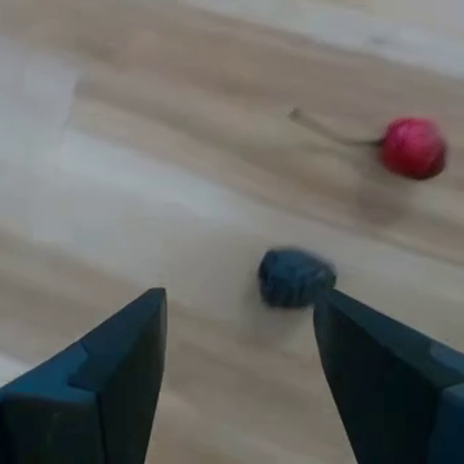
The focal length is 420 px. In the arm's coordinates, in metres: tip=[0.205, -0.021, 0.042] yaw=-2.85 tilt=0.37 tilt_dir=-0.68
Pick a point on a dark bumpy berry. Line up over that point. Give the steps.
Dark bumpy berry: pixel (297, 276)
Going straight down, the gripper lands at: (259, 276)
Error right in the picture ≈ 0.013 m
Error up in the picture ≈ 0.000 m
Picture right, in the arm's axes = (cos(yaw), sin(yaw)) = (cos(-2.85), sin(-2.85)) = (-0.958, -0.287)
Picture up, in the arm's axes = (-sin(yaw), cos(yaw)) = (0.287, -0.958)
Move = error right × picture right + error up × picture up = 0.013 × (-0.958, -0.287) + 0.000 × (0.287, -0.958) = (-0.012, -0.004) m
Target = tip + move = (0.205, -0.021) + (-0.012, -0.004) = (0.193, -0.025) m
Distance to move = √((-0.012)² + (-0.004)²) = 0.013 m
Lined up before moving (within 0.02 m)? 0.013 < 0.02, so yes
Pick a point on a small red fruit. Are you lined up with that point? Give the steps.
Small red fruit: pixel (414, 147)
Going straight down, the gripper lands at: (259, 276)
Error right in the picture ≈ 0.051 m
Error up in the picture ≈ 0.046 m
Picture right, in the arm's axes = (cos(yaw), sin(yaw)) = (cos(-2.85), sin(-2.85)) = (-0.958, -0.287)
Picture up, in the arm's axes = (-sin(yaw), cos(yaw)) = (0.287, -0.958)
Move = error right × picture right + error up × picture up = 0.051 × (-0.958, -0.287) + 0.046 × (0.287, -0.958) = (-0.036, -0.059) m
Target = tip + move = (0.205, -0.021) + (-0.036, -0.059) = (0.169, -0.080) m
Distance to move = √((-0.036)² + (-0.059)²) = 0.069 m
Lined up (within 0.02 m)? 0.069 ≥ 0.02, so no
